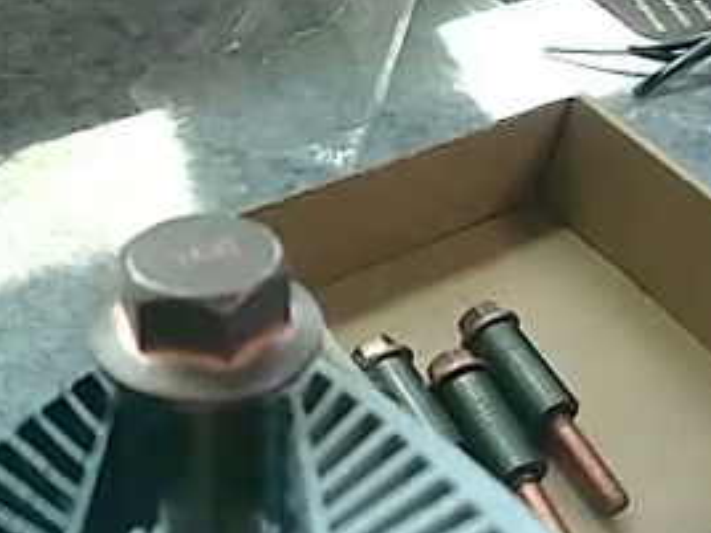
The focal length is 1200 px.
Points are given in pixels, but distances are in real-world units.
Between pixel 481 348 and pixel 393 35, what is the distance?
0.164 m

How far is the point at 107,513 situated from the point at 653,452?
0.295 m

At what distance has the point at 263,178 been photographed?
446mm

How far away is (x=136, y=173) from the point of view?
436mm

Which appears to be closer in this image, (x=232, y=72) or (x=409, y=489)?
(x=409, y=489)

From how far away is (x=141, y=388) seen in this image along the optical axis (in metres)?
0.107

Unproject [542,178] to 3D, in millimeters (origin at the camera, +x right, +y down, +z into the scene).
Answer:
(69, -33, 449)

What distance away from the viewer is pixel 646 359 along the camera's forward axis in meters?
0.407

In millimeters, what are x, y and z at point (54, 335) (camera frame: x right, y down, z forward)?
(-95, 22, 375)

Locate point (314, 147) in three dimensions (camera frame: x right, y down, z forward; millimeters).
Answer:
(-16, -46, 462)

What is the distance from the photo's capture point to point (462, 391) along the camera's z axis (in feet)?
1.187

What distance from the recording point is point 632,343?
0.411 meters

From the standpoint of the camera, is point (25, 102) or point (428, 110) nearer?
point (25, 102)

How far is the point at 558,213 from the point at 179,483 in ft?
1.160

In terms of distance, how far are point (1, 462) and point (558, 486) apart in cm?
27.6

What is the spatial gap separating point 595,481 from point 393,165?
0.113 meters

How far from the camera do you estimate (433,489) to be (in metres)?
0.100

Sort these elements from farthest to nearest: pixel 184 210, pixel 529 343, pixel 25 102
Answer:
pixel 25 102 → pixel 184 210 → pixel 529 343

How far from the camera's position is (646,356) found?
408 millimetres

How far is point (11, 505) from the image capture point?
10.4 centimetres

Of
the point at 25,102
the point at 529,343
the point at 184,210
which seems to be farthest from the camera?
the point at 25,102

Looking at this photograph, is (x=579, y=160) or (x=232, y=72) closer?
(x=579, y=160)
